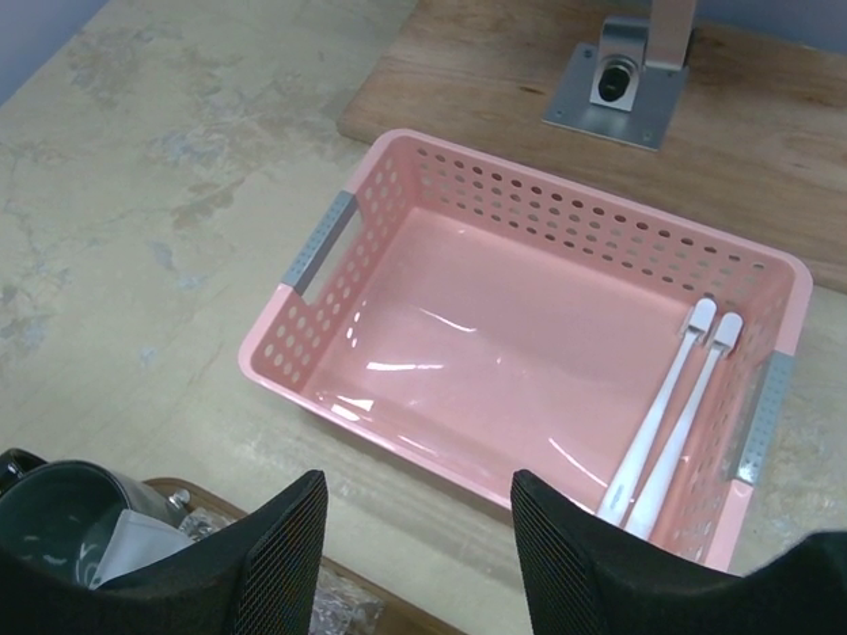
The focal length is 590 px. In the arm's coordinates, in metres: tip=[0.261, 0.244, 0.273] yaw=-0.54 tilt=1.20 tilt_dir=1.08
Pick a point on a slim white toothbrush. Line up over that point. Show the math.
Slim white toothbrush: at (619, 491)
Going straight down, the gripper lands at: (474, 568)
Gap right in the image: about 0.097 m
Gap up in the image: about 0.044 m
Image right, in the arm's axes = (cos(yaw), sin(yaw)) = (cos(-0.54), sin(-0.54)) = (0.858, -0.514)
Image up, in the arm's axes = (-sin(yaw), cos(yaw)) = (0.514, 0.858)
Move = gap right * image right + gap up * image up = 0.097 * (0.858, -0.514) + 0.044 * (0.514, 0.858) = (0.106, -0.012) m
Target = tip + move = (0.261, 0.244) + (0.106, -0.012) = (0.367, 0.232) m
Distance to move = sqrt(0.106^2 + (-0.012)^2) = 0.107 m
Lined up before the move (within 0.02 m)? 0.107 >= 0.02, so no
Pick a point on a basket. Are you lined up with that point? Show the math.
Basket: at (475, 339)
Going straight down, the gripper lands at: (474, 568)
Gap right in the image: about 0.008 m
Gap up in the image: about 0.159 m
Image right, in the arm's axes = (cos(yaw), sin(yaw)) = (cos(-0.54), sin(-0.54)) = (0.858, -0.514)
Image up, in the arm's axes = (-sin(yaw), cos(yaw)) = (0.514, 0.858)
Move = gap right * image right + gap up * image up = 0.008 * (0.858, -0.514) + 0.159 * (0.514, 0.858) = (0.089, 0.132) m
Target = tip + move = (0.261, 0.244) + (0.089, 0.132) = (0.350, 0.376) m
Distance to move = sqrt(0.089^2 + 0.132^2) = 0.159 m
Lined up (within 0.02 m)? 0.159 >= 0.02, so no
